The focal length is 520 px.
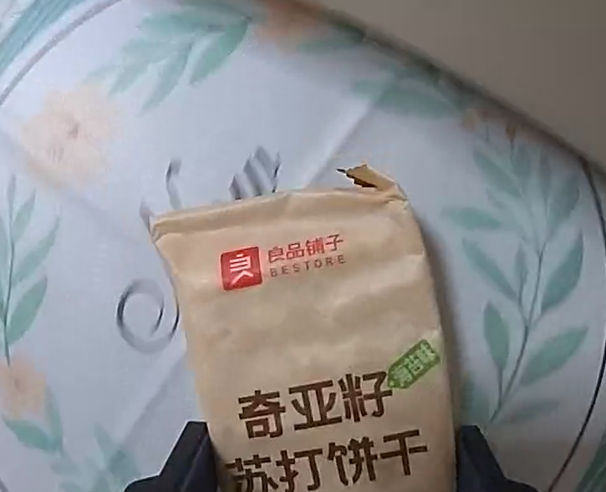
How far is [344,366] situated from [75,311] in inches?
2.74

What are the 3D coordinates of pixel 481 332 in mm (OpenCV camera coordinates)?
(45, 21, 122)

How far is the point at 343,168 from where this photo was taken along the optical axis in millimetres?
125

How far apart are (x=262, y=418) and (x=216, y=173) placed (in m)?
0.061

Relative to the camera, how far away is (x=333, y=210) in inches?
4.52

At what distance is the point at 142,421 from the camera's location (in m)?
0.119

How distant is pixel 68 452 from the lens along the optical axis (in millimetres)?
118

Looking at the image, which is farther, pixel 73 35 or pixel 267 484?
pixel 73 35

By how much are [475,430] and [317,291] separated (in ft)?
0.162

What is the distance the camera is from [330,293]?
0.112 metres

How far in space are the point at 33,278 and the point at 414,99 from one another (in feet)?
0.360

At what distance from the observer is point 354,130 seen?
0.126 metres

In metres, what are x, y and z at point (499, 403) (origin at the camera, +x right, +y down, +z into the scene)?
(0.050, 0.039, 0.120)

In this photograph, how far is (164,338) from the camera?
0.399 ft

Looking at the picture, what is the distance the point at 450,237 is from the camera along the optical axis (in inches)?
4.88

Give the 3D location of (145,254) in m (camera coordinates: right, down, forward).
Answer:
(-0.039, 0.002, 0.124)

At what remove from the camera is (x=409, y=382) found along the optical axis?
4.29 inches

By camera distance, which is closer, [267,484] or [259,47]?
[267,484]

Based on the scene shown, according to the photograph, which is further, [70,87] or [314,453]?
[70,87]
